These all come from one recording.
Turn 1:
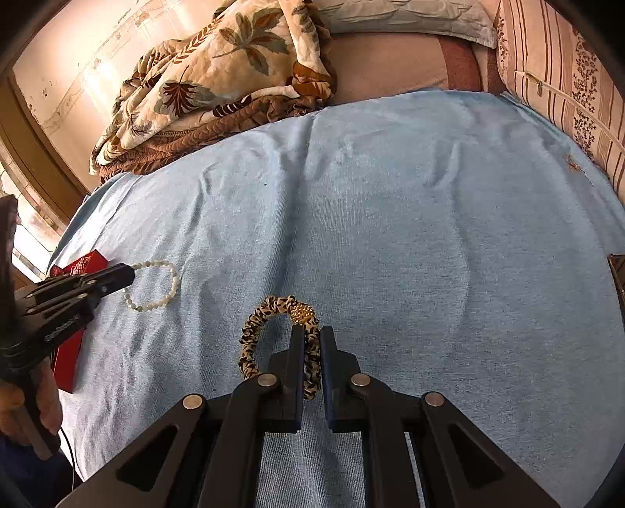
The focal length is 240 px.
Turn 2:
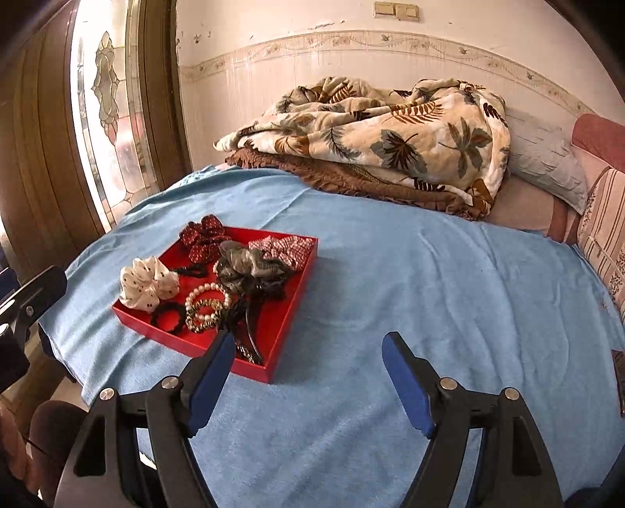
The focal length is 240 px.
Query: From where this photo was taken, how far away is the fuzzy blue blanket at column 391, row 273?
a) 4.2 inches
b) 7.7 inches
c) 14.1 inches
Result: c) 14.1 inches
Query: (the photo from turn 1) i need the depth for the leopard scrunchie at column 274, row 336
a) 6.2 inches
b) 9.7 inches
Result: a) 6.2 inches
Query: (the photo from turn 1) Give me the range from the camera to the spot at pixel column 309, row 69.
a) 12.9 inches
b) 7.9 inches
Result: a) 12.9 inches
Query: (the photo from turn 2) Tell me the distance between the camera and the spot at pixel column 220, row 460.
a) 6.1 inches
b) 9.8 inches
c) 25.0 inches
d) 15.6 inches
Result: a) 6.1 inches
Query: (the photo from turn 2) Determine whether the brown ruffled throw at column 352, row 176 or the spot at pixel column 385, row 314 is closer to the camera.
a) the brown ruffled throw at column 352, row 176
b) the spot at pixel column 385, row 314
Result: b) the spot at pixel column 385, row 314
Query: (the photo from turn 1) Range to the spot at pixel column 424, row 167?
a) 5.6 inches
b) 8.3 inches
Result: b) 8.3 inches
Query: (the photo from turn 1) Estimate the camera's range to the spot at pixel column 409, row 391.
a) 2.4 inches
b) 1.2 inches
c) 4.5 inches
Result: c) 4.5 inches
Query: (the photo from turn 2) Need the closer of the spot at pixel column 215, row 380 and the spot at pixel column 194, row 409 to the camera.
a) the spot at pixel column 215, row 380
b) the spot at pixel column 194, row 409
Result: b) the spot at pixel column 194, row 409
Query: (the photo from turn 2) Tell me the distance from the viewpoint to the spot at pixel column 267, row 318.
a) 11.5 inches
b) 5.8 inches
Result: a) 11.5 inches
